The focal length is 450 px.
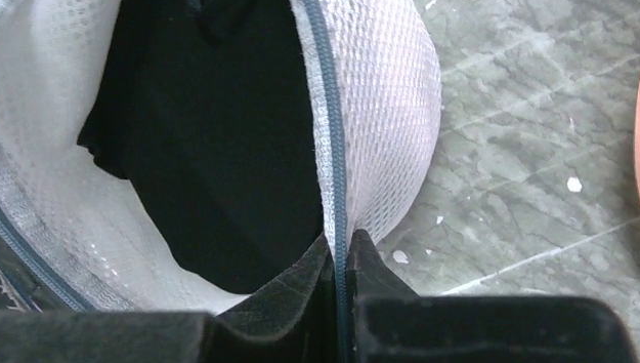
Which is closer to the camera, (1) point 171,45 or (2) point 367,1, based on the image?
(2) point 367,1

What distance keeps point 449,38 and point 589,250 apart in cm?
12.8

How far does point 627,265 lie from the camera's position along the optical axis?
20.1cm

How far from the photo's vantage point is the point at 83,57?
0.565ft

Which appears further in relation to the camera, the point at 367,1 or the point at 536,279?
the point at 536,279

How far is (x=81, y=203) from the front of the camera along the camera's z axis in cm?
17.9

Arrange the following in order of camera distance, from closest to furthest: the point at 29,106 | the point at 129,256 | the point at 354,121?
the point at 354,121 → the point at 29,106 → the point at 129,256

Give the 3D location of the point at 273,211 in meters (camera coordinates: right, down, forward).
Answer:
(-0.020, 0.013, 0.197)

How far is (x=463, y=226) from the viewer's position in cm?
22.4

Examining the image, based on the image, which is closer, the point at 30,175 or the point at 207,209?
the point at 30,175

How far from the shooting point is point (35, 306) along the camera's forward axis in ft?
0.967

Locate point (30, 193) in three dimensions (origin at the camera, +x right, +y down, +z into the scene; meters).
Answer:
(-0.100, 0.004, 0.163)

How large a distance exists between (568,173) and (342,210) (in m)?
0.155

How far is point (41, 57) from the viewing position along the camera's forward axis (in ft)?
0.535

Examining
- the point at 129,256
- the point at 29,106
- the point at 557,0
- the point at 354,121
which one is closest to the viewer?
the point at 354,121

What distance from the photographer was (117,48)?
18.3 centimetres

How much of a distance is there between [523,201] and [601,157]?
0.139 ft

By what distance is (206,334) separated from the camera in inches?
1.38

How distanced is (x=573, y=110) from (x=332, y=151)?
0.160 m

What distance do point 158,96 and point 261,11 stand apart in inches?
2.20

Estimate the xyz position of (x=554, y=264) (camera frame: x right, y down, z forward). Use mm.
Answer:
(117, 41, 211)

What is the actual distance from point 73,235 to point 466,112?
0.595 ft

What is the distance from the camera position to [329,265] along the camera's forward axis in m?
0.109
